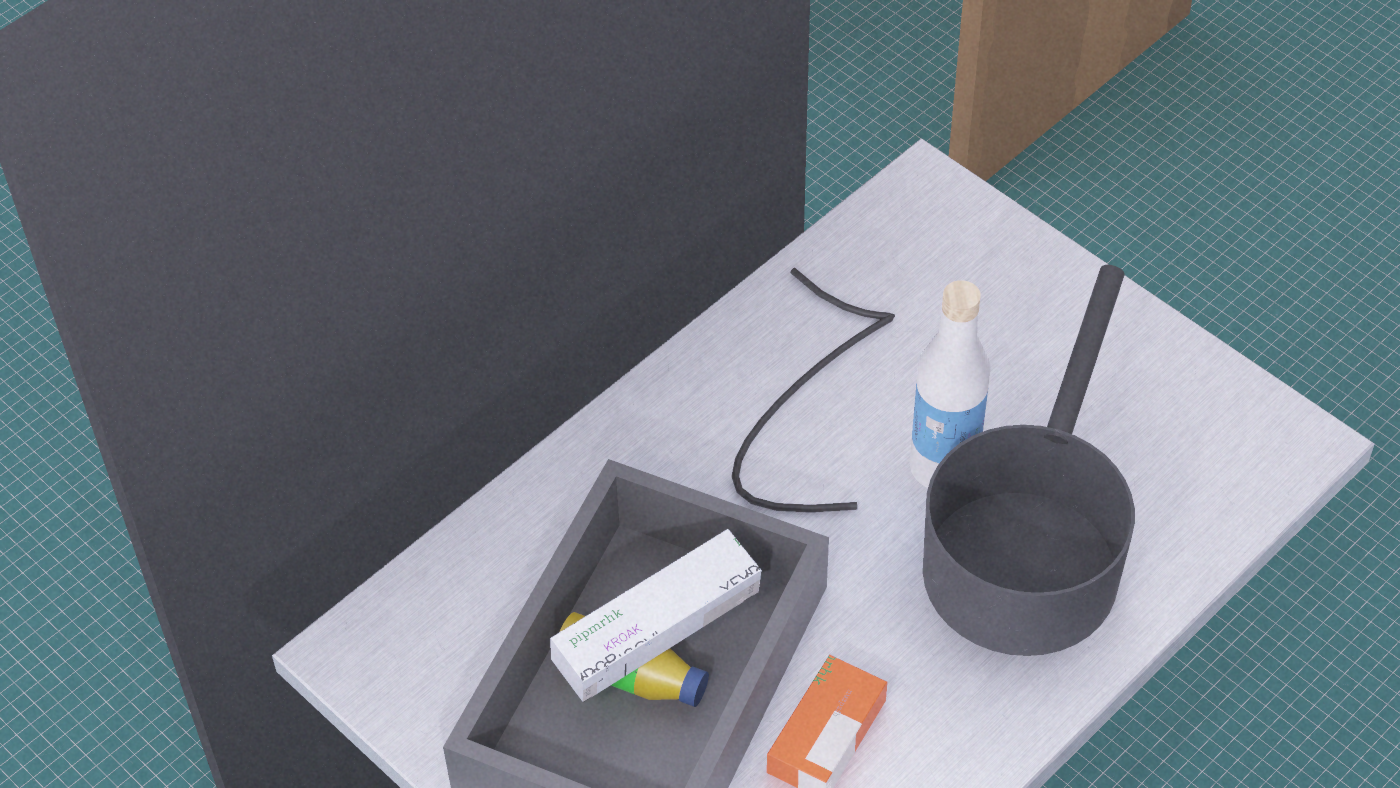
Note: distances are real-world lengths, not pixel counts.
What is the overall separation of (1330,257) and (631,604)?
162.9 centimetres

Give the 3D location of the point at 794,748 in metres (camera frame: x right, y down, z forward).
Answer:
(0.075, 0.280, 1.992)

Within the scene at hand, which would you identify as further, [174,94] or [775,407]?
[775,407]

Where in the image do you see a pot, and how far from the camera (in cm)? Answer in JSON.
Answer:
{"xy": [1032, 519], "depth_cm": 215.6}

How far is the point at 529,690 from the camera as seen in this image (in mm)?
2062

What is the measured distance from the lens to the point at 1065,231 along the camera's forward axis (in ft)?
11.012

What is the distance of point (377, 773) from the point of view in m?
2.711

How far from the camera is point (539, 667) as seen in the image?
207.4 cm

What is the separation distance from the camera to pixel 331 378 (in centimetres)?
221.5

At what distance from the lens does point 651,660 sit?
2.025 meters

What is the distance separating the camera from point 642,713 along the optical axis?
2.047 meters

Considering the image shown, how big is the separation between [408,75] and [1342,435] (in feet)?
2.851

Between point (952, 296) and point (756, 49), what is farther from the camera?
point (756, 49)

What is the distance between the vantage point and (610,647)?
1980 millimetres

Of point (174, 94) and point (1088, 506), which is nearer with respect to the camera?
point (174, 94)

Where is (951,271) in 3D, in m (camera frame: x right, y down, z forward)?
(0.233, -0.113, 2.331)

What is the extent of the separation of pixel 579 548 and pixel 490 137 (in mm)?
377

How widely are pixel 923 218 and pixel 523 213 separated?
1.245 ft
